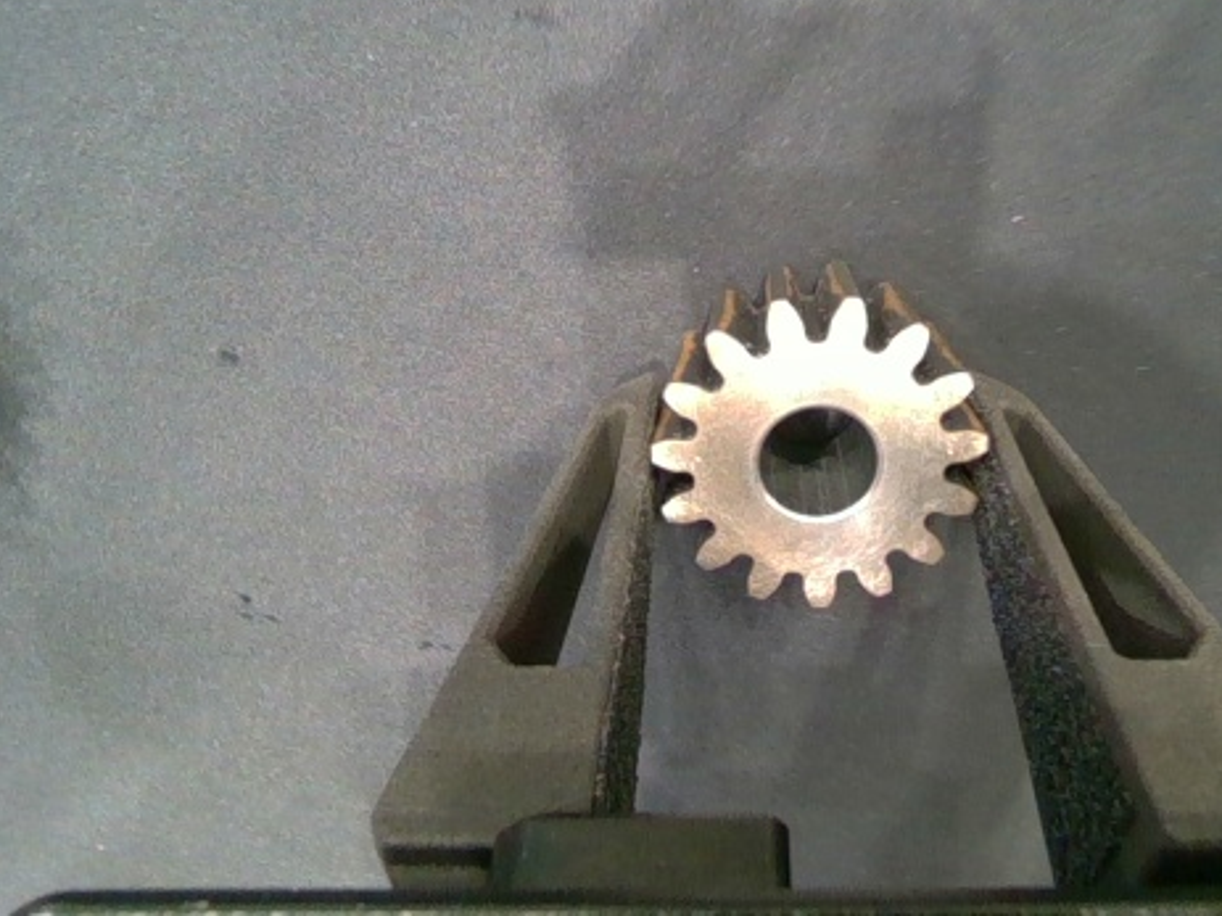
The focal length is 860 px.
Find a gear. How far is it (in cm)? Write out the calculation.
Location: (835, 376)
Edges: (745, 552), (906, 326)
Apparent span = √((906 - 745)² + (552 - 326)²) = 277 px
True span ≈ 3.5 cm
Distance = focal length · true span / apparent span = 860 · 3.5 / 277 = 10.9 cm
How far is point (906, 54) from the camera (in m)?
0.11
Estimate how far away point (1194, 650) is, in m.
0.08
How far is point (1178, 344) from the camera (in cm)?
12.4
